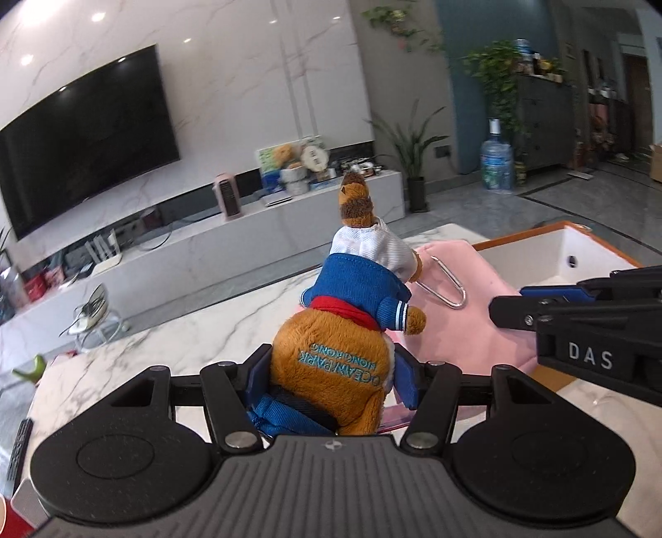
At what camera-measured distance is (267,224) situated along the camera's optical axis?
5.337 feet

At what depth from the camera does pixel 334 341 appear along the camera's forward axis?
12.3cm

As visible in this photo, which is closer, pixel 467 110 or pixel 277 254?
pixel 277 254

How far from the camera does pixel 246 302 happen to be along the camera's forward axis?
2.074ft

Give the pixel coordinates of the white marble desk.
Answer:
(166, 352)

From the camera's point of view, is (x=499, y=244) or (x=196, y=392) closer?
(x=196, y=392)

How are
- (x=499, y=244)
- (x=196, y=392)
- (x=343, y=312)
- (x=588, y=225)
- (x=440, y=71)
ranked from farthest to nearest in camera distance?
(x=440, y=71)
(x=588, y=225)
(x=499, y=244)
(x=343, y=312)
(x=196, y=392)

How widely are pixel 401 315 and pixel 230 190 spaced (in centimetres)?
153.1

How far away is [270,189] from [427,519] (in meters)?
1.890

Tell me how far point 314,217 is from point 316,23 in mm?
1277

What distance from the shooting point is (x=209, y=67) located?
4.452 feet

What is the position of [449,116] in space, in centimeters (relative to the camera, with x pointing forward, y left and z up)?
(210.0, -93.3, 128.5)

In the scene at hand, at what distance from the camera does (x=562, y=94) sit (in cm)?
206.0

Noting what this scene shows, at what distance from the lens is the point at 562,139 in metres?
2.285

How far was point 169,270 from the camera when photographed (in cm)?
150.2

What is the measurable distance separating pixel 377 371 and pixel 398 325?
22 millimetres

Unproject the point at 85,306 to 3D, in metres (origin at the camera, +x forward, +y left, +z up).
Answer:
(1.175, 1.241, -0.147)

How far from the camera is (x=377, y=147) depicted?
6.484 feet
